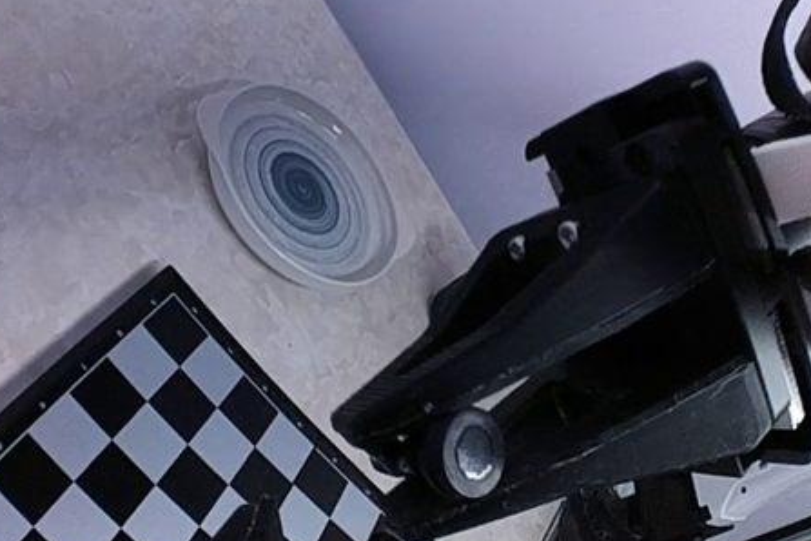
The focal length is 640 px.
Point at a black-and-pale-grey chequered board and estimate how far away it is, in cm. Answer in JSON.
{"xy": [66, 520], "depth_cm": 24.0}
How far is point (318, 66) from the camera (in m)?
0.645
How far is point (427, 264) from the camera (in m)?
0.610
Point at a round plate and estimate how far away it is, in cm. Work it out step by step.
Pixel: (298, 186)
Endpoints: (249, 86), (349, 286)
Apparent span = sqrt((349 - 249)^2 + (286 - 86)^2) = 224 px
Real span ≈ 17.8 cm
Depth = focal length * real span / apparent span = 640 * 17.8 / 224 = 50.9 cm
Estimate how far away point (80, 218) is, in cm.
34.8
